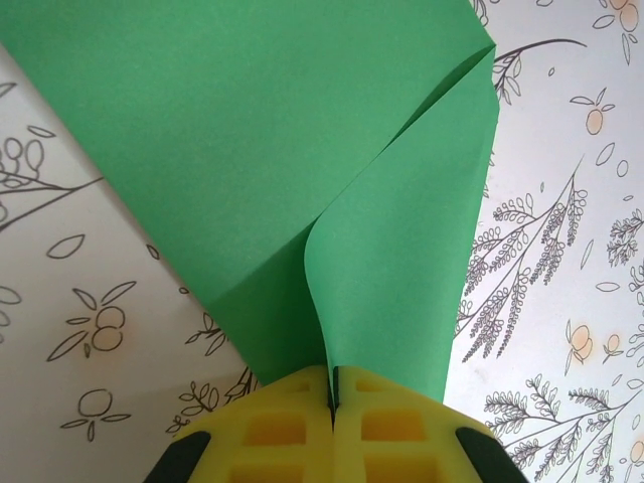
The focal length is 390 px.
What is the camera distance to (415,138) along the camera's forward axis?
9.7 cm

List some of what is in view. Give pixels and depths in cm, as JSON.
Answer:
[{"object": "sheet", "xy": [303, 151], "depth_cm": 8.6}]

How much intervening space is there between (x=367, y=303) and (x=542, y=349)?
0.07 metres

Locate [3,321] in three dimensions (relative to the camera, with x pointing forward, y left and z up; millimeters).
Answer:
(68, 56, -14)

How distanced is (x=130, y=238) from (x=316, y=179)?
40mm

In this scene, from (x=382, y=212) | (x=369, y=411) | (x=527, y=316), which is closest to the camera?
(x=369, y=411)

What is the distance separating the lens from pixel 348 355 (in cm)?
9.7

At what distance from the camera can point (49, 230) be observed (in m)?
0.07

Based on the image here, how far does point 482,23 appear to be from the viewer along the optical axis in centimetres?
10.4

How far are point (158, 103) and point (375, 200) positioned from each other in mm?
51

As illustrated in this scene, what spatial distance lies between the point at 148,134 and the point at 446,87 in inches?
2.85

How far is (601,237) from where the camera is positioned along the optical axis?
135 millimetres

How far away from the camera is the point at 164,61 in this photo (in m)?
0.07

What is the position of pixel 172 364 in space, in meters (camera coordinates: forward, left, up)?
(0.081, 0.032, -0.025)

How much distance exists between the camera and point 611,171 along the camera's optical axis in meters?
0.13

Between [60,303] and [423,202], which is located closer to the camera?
[60,303]

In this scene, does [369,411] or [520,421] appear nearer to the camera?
[369,411]

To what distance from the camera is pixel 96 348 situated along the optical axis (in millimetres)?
74
